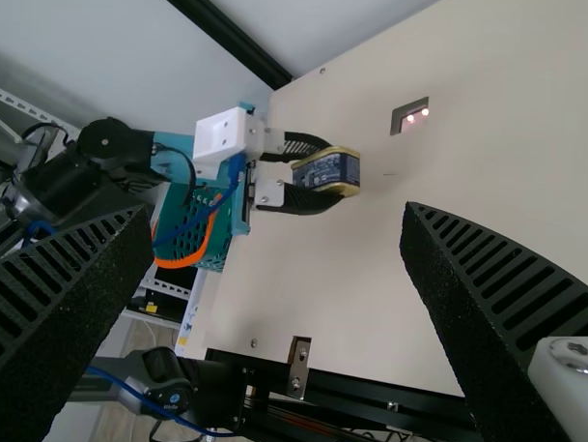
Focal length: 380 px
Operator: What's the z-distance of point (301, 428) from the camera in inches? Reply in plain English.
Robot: Seen from the camera, point (301, 428) lies at a depth of 19.9 in.
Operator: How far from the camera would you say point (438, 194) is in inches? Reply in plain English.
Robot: In camera coordinates, point (438, 194) has a depth of 19.0 in.
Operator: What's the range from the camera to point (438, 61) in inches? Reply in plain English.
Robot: The scene depth at point (438, 61) is 22.5 in.
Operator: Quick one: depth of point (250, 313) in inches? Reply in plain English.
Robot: Point (250, 313) sits 25.9 in from the camera.
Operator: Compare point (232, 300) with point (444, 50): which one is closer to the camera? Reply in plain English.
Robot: Out of point (232, 300) and point (444, 50), closest to the camera is point (444, 50).
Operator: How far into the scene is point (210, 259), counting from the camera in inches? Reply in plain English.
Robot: Point (210, 259) is at a depth of 31.9 in.
